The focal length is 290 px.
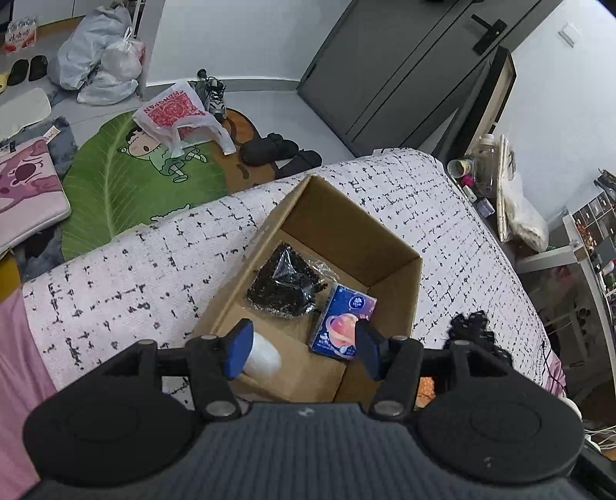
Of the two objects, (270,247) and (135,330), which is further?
(270,247)

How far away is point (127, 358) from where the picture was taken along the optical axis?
0.078m

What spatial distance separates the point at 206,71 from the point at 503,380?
1.343 metres

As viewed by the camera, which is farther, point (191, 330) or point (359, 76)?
point (359, 76)

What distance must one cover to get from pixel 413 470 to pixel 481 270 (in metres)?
0.602

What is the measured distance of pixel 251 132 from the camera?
1.091m

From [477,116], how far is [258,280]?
2.609 ft

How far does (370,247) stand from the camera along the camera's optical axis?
0.304 m

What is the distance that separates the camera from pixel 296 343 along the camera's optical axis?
0.275m

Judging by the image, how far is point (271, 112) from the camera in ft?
4.084

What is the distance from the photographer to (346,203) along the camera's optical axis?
278mm

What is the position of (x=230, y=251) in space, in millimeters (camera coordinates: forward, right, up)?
(286, -76, 6)

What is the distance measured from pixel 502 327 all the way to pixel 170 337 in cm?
58.0

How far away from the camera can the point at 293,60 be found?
1230 mm

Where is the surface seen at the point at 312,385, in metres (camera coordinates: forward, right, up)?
(0.262, 0.007, -0.127)

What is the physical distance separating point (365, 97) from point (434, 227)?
1.007m

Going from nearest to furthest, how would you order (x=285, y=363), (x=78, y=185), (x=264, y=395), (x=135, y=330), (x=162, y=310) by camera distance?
(x=264, y=395) → (x=135, y=330) → (x=162, y=310) → (x=285, y=363) → (x=78, y=185)

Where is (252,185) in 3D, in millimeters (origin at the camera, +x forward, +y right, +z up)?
(945, -178, 242)

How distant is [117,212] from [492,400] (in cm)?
86.0

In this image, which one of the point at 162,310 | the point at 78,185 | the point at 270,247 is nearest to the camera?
the point at 162,310

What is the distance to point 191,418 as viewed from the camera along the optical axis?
0.176ft

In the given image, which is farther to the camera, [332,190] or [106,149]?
[106,149]

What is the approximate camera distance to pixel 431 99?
1.004 m
